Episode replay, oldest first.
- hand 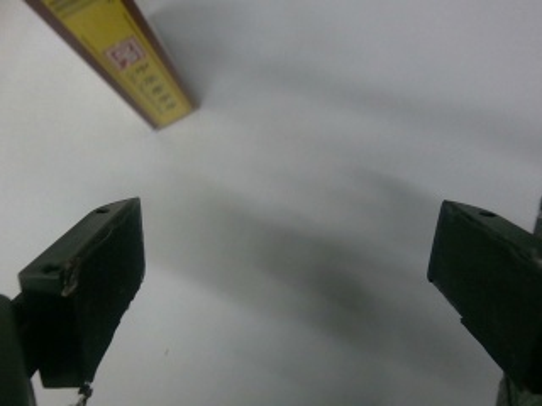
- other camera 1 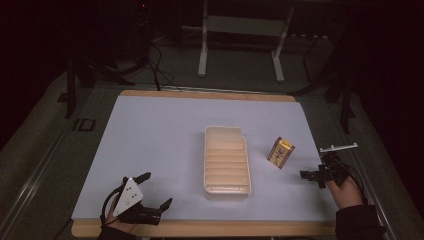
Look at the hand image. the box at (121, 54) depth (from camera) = 11 cm
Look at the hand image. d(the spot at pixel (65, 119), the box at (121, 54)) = 8 cm
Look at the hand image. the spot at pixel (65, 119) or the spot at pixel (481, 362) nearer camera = the spot at pixel (481, 362)
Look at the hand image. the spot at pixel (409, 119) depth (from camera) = 16 cm
